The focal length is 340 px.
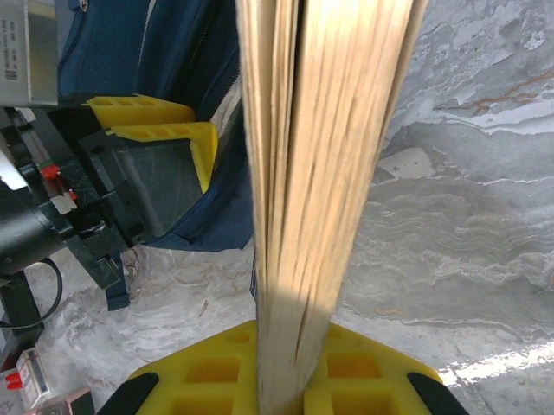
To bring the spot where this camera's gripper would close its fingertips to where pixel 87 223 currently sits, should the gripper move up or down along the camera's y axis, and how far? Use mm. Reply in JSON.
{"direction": "up", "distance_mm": 29}

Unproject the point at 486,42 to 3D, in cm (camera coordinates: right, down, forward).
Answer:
(11.6, -9.2, 18.6)

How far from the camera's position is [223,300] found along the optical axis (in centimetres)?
32.2

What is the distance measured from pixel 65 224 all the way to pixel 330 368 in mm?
109

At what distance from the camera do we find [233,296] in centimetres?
31.5

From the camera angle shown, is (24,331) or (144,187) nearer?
(144,187)

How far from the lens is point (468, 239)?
0.199 metres

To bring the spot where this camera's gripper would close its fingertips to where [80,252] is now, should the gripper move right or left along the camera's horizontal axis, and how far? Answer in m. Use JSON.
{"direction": "left", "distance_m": 0.074}

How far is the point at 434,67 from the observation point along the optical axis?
203mm

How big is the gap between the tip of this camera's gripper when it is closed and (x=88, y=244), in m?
0.080

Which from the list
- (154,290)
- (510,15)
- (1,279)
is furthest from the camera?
(154,290)

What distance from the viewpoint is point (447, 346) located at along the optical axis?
211 mm

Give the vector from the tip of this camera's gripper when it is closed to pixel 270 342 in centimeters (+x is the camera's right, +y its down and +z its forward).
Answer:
(-0.2, -1.3, -3.6)

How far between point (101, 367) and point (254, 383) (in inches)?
20.66

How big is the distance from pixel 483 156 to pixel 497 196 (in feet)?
0.080

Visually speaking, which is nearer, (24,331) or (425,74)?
(425,74)

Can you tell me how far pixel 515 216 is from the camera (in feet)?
0.606

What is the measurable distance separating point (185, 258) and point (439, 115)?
266 mm

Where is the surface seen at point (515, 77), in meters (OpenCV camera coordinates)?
(0.127, -0.070, 0.180)

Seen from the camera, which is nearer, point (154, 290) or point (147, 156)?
point (147, 156)

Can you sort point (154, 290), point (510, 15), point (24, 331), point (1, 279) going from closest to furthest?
point (1, 279) < point (510, 15) < point (154, 290) < point (24, 331)

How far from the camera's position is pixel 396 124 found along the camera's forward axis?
21.8 centimetres

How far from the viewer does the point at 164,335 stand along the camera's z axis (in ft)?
1.263

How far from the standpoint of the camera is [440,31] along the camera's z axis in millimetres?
199

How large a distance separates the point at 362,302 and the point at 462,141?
12.5 centimetres

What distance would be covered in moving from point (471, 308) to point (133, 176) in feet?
0.656

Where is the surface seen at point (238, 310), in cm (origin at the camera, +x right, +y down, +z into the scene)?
(-3.7, 9.6, 31.3)
